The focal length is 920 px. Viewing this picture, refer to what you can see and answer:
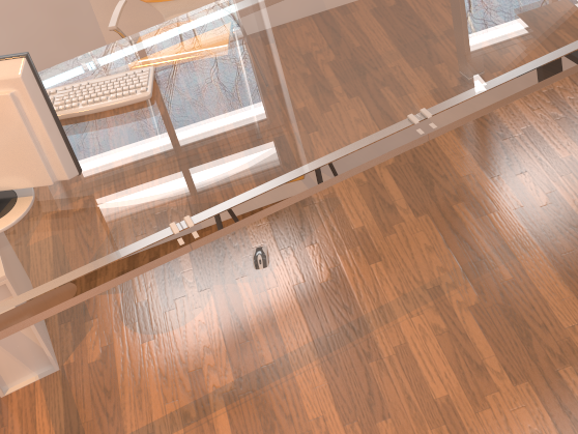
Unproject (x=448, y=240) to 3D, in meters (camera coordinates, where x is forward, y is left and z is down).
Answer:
(3.10, -0.54, 0.08)

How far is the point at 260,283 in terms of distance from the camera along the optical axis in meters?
3.15

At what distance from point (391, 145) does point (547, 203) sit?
0.98m

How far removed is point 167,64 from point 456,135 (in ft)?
4.01

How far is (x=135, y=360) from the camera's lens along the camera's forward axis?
3.01 meters

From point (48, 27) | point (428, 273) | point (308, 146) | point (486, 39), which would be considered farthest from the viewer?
point (48, 27)

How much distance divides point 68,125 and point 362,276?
3.49ft

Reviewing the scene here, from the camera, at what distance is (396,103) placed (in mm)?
2464

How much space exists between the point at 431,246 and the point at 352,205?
378mm

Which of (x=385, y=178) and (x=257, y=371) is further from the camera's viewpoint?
(x=385, y=178)

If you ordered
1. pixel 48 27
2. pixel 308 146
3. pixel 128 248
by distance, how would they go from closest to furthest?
pixel 128 248, pixel 308 146, pixel 48 27

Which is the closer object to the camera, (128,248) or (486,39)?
(128,248)

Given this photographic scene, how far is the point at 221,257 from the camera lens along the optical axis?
3299mm

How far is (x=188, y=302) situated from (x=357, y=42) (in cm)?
107

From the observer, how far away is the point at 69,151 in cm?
241

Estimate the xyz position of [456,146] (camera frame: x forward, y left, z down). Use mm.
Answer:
(3475, -638, -269)

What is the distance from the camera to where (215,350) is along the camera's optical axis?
2967 millimetres

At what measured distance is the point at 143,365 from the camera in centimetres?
299

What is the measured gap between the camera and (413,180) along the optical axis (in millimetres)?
3378

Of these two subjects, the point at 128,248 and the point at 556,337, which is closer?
the point at 128,248

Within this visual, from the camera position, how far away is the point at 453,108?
2399 millimetres

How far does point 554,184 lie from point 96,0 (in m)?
2.21

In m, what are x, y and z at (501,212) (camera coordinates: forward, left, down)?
(3.15, -0.73, -0.01)
